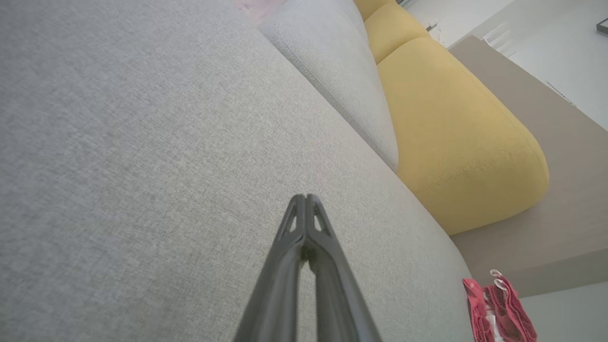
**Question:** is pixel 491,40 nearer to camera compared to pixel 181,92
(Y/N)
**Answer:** N.

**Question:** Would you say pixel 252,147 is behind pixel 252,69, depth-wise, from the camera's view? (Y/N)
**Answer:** N.

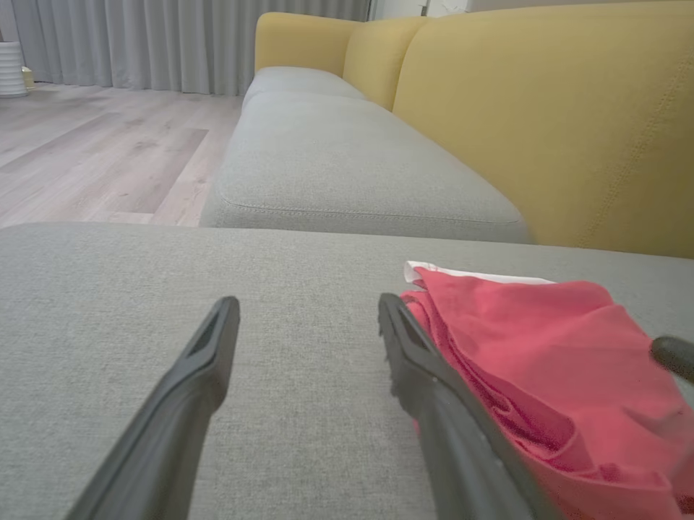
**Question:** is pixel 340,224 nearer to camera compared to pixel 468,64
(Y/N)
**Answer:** Y.

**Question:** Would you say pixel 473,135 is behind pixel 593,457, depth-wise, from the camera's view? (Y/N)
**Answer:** Y.

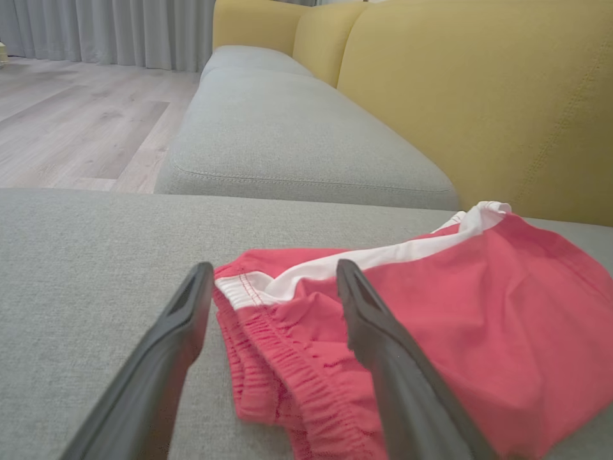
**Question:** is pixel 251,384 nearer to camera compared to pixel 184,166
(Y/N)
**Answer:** Y.

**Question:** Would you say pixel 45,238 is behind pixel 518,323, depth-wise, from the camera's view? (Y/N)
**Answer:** Y.

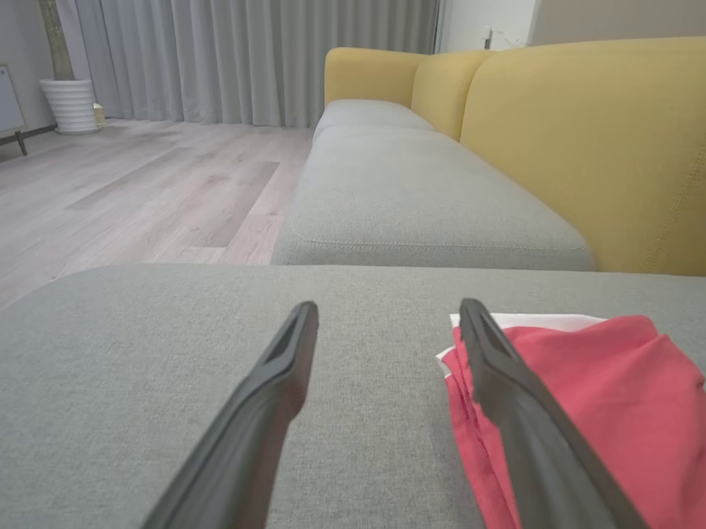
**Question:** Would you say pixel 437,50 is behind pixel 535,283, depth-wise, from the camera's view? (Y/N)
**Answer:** Y.

